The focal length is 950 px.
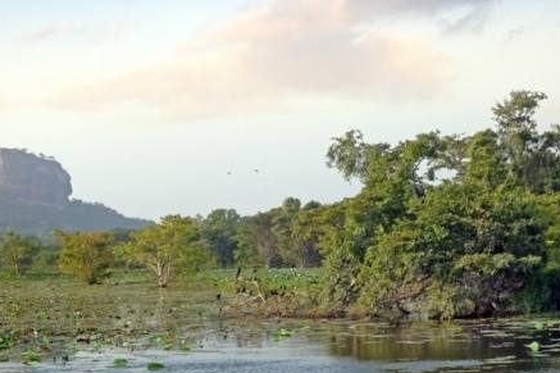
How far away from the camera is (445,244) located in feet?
111

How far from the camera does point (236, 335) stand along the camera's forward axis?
102ft

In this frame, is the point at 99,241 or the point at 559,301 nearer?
the point at 559,301

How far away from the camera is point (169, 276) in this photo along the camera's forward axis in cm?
7430

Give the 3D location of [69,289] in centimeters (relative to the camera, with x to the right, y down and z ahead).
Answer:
(-1495, 729, 6811)

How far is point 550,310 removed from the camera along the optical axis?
112 feet

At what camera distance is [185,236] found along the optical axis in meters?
73.9

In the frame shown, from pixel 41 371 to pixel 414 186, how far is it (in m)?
23.7

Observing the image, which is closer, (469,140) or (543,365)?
(543,365)

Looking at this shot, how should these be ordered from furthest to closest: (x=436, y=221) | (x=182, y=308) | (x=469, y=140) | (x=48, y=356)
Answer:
(x=469, y=140) → (x=182, y=308) → (x=436, y=221) → (x=48, y=356)

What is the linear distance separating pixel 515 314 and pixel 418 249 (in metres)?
4.11

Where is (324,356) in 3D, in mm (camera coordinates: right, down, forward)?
(1157, 4393, 24755)

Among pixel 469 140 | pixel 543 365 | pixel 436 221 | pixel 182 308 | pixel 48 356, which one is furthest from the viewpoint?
pixel 469 140

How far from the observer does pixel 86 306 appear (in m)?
46.3

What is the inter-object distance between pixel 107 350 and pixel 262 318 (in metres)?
10.8

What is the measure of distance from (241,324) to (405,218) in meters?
7.65

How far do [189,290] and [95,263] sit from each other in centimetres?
1627

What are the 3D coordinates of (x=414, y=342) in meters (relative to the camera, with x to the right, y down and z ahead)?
(3.78, 4.39, 26.98)

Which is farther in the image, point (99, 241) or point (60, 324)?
point (99, 241)

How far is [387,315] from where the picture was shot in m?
34.3

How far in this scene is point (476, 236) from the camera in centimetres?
3420

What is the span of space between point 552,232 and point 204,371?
67.6 ft

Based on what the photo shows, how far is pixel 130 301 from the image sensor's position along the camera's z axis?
168ft
